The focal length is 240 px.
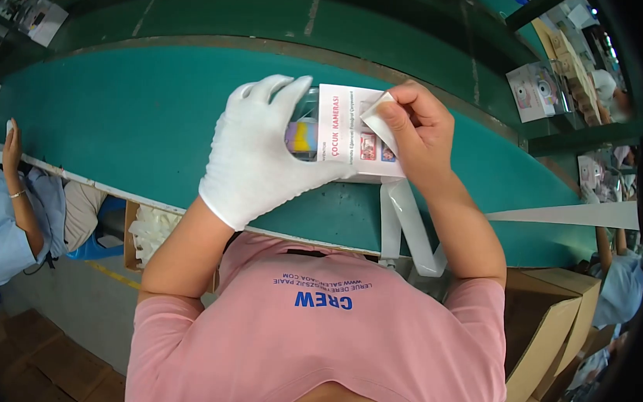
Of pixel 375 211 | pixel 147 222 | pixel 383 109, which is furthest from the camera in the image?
pixel 147 222

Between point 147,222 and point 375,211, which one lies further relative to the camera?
point 147,222

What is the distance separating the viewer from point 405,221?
0.344 metres

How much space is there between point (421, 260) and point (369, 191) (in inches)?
5.83

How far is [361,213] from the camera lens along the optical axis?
39.2 cm

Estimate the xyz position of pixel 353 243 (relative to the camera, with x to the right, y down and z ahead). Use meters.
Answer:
(0.055, 0.071, 0.394)

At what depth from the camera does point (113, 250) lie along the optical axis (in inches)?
28.35

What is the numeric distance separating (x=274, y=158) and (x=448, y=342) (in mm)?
262

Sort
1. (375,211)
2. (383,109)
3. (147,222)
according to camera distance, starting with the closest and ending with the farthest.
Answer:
1. (383,109)
2. (375,211)
3. (147,222)

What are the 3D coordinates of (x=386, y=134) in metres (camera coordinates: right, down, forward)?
(0.062, -0.061, 0.212)

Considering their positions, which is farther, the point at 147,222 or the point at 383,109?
the point at 147,222

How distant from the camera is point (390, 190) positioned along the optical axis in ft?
1.067

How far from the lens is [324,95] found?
0.764 ft

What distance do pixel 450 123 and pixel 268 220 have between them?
0.954ft

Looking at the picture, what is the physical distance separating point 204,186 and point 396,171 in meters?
0.197

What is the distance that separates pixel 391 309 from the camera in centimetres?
23.4

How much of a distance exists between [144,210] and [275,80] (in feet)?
2.418

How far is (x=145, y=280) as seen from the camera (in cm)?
24.8

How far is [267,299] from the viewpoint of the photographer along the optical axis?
0.225 m

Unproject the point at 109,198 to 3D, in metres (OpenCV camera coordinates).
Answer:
(-0.739, 0.003, 0.590)

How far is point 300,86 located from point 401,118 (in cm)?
10.1

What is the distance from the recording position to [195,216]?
227 millimetres
